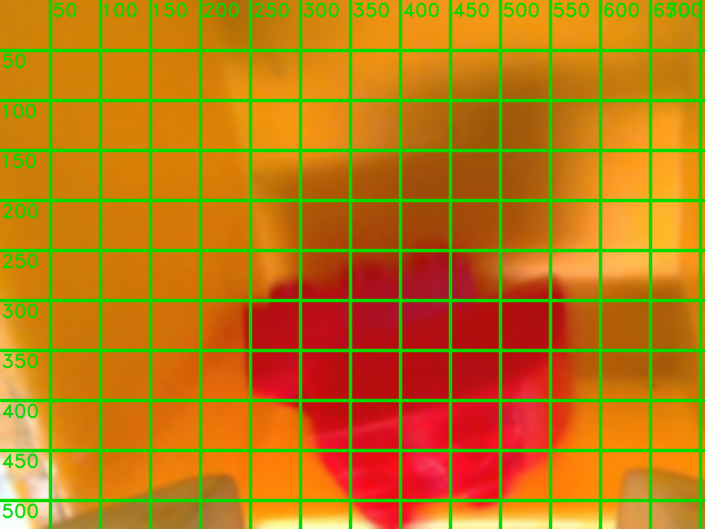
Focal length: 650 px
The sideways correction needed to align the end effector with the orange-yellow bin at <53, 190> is 5.2cm to the left.
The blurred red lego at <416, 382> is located 2.1cm from the end effector's fingertips.
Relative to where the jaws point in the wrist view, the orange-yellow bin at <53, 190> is 4.2cm up.
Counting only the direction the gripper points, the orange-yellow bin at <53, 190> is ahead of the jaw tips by 1.6cm.
